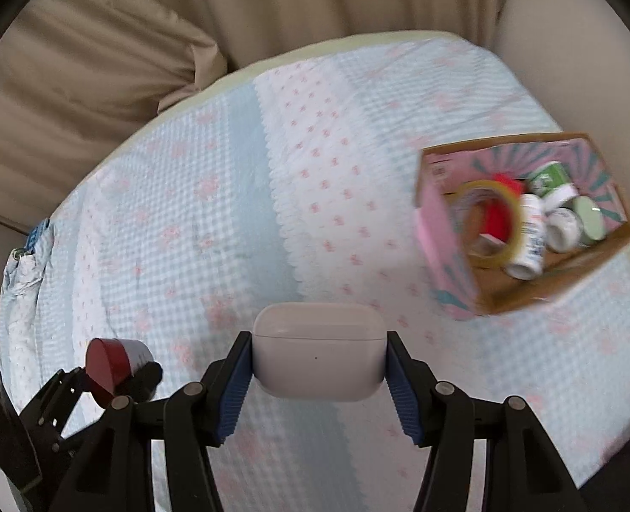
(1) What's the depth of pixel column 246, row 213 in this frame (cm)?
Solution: 36.4 centimeters
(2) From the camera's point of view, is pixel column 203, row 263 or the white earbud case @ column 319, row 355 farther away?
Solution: Pixel column 203, row 263
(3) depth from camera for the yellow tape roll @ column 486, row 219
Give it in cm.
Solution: 25.8 centimeters
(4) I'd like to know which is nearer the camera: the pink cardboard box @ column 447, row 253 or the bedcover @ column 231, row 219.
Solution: The pink cardboard box
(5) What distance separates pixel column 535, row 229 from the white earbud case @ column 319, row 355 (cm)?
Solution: 29.4 centimeters
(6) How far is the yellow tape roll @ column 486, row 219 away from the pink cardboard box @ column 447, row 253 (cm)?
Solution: 9.2 centimeters
